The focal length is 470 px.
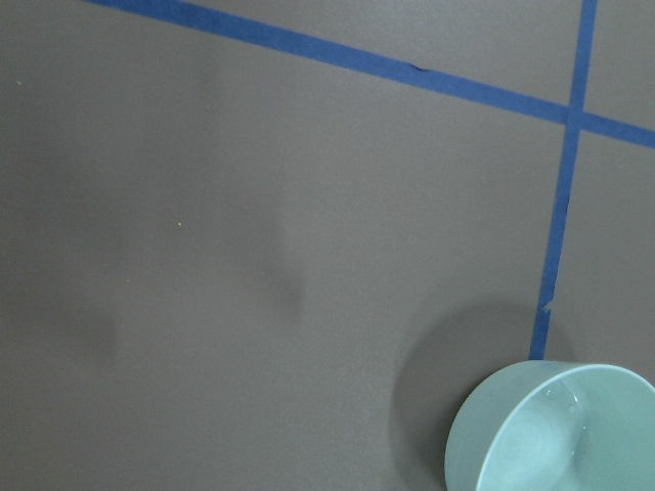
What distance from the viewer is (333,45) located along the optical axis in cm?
22.2

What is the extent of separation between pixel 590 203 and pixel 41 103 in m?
0.277

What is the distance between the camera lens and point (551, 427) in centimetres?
26.8

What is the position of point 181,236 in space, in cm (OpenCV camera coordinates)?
(-6.4, -0.5, 21.0)

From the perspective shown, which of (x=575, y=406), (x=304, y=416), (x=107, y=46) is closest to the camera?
(x=107, y=46)

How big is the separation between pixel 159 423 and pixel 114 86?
0.148m

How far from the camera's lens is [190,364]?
21.4 cm

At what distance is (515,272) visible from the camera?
258mm

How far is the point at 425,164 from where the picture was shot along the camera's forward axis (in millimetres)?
239

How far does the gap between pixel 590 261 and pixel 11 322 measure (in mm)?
291

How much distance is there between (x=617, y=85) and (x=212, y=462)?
11.58 inches

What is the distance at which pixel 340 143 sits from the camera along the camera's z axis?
0.226 metres

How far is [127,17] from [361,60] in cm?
10.4

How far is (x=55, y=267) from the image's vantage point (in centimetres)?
19.7

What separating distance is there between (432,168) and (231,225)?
0.341 ft

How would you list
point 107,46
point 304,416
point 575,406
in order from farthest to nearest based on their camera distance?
1. point 575,406
2. point 304,416
3. point 107,46

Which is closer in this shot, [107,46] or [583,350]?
[107,46]

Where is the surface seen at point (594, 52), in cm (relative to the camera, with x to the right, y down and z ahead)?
(14.8, -10.8, 26.2)

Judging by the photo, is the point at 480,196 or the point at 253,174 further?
the point at 480,196

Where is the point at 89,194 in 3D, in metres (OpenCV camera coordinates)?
(-0.099, -0.022, 0.198)

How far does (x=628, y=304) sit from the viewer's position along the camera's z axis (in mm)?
282

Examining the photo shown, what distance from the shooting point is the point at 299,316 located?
227 mm

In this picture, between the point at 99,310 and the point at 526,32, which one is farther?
the point at 526,32
